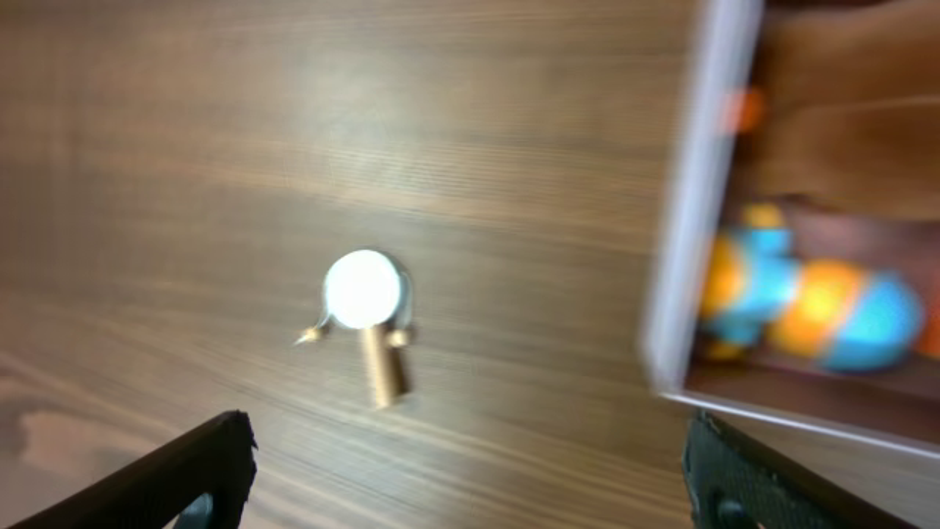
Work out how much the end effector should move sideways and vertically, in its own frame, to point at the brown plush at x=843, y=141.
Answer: Right by 15.1cm; up by 3.3cm
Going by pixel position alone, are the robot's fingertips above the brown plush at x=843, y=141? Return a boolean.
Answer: False
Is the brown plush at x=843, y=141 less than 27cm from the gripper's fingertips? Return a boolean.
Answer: True
